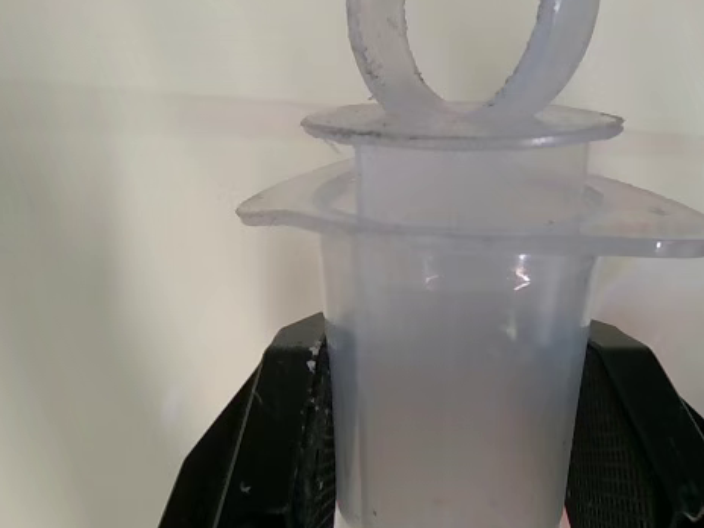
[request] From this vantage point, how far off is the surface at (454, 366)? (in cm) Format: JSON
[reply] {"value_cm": 7.4}
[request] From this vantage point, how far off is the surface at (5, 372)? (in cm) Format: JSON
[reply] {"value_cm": 17.0}
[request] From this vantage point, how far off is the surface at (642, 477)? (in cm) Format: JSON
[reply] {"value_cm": 6.1}
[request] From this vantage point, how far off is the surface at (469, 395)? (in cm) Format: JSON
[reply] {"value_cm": 7.5}
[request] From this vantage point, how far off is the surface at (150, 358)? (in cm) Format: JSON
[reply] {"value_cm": 18.5}
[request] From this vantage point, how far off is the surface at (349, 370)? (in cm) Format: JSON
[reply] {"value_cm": 8.1}
